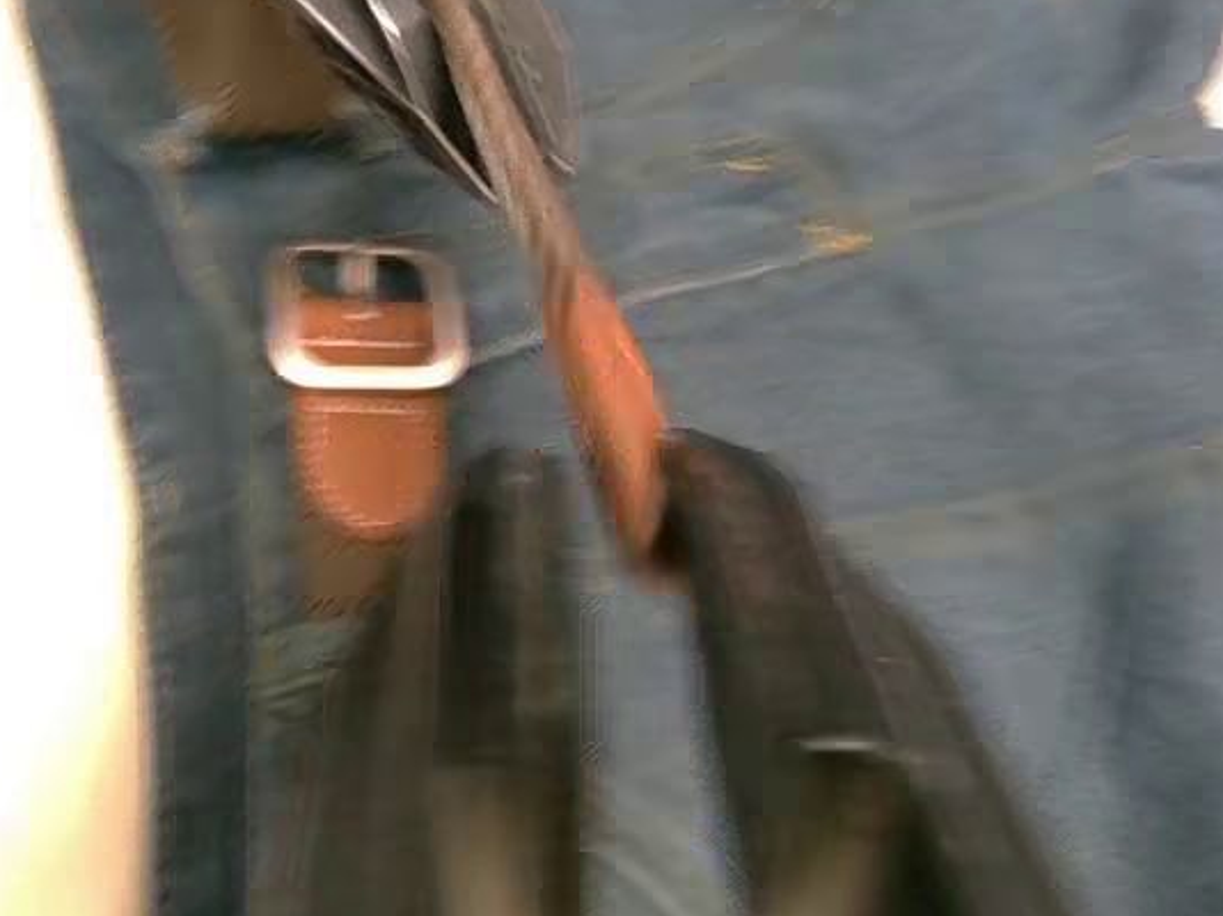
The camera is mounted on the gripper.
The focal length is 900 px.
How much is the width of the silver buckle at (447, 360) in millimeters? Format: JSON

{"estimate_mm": 46}

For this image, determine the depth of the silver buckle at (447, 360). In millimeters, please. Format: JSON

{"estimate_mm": 208}

